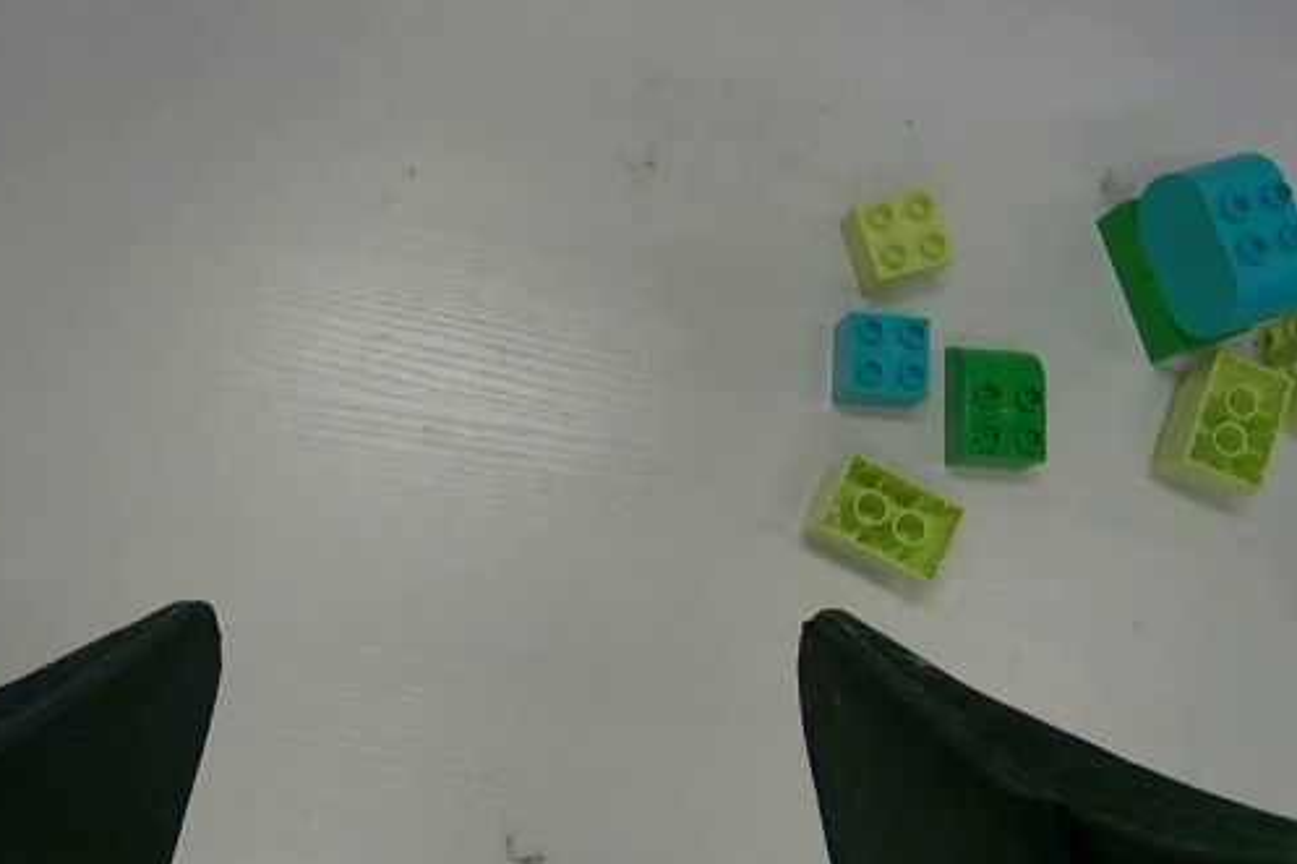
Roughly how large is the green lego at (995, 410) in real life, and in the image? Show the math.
Real span ≈ 4.4 cm
Edge pixels: (995, 351), (995, 465)
Span in pixels = 465 - 351 = 114 px
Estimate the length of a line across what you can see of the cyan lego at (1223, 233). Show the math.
Real span ≈ 5.9 cm
Edge pixels: (1199, 165), (1256, 322)
Span in pixels = √((1256 - 1199)² + (322 - 165)²) = 167 px
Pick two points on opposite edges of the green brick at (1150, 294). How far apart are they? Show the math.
Real span ≈ 6.1 cm
Edge pixels: (1111, 213), (1178, 352)
Span in pixels = √((1178 - 1111)² + (352 - 213)²) = 154 px
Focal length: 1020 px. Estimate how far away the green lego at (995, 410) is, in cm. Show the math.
Depth = focal length · real span / span in pixels = 1020 · 4.4 / 114 = 39.4 cm
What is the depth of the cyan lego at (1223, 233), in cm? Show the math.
Depth = focal length · real span / span in pixels = 1020 · 5.9 / 167 = 36.0 cm
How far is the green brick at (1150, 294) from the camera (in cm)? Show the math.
Depth = focal length · real span / span in pixels = 1020 · 6.1 / 154 = 40.4 cm
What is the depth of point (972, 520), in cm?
39.2
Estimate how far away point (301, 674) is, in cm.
37.4
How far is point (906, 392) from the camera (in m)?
0.379
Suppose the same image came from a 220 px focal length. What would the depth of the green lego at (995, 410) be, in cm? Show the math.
Depth = focal length · real span / span in pixels = 220 · 4.4 / 114 = 8.5 cm
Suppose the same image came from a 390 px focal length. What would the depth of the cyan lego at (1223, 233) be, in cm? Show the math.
Depth = focal length · real span / span in pixels = 390 · 5.9 / 167 = 13.8 cm
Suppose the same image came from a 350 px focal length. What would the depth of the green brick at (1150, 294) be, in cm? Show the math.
Depth = focal length · real span / span in pixels = 350 · 6.1 / 154 = 13.9 cm
